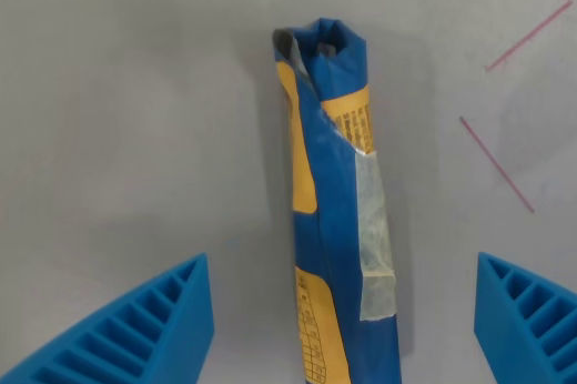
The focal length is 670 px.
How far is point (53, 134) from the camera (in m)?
0.234
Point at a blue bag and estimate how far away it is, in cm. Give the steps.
Position in the image: (345, 282)
Edge pixels: (295, 238), (388, 229)
Size in pixels = √((388 - 295)² + (238 - 229)²) = 93 px
Physical size ≈ 3.2 cm
Distance = focal length · physical size / size in pixels = 670 · 3.2 / 93 = 23.1 cm
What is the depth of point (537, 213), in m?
0.248
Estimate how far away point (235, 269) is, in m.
0.256
